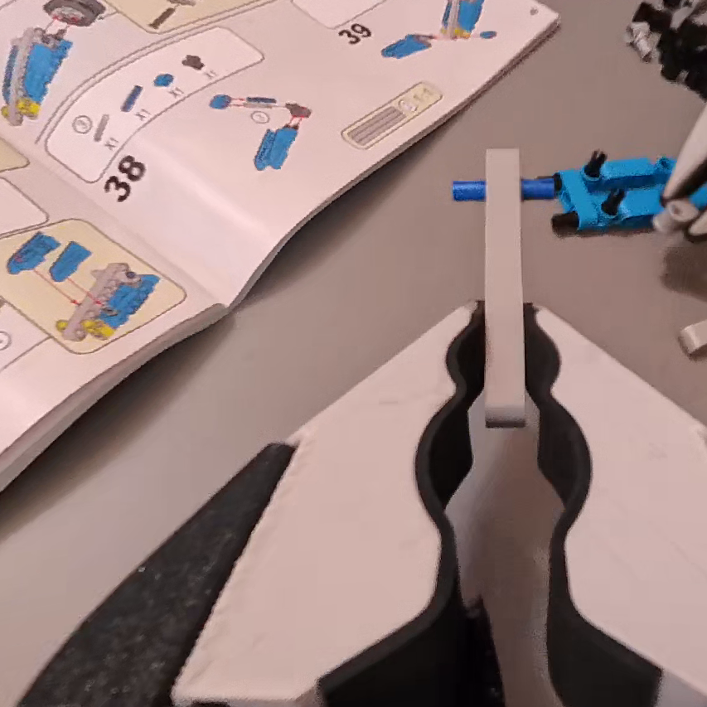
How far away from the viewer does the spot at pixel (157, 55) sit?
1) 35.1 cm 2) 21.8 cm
2
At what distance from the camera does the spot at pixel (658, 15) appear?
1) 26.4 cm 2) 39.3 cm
1
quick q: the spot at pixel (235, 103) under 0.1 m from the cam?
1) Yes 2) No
2
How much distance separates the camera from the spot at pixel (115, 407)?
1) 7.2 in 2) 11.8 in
1
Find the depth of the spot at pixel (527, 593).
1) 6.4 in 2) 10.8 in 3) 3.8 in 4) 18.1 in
1
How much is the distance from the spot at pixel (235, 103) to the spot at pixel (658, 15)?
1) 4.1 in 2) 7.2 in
2
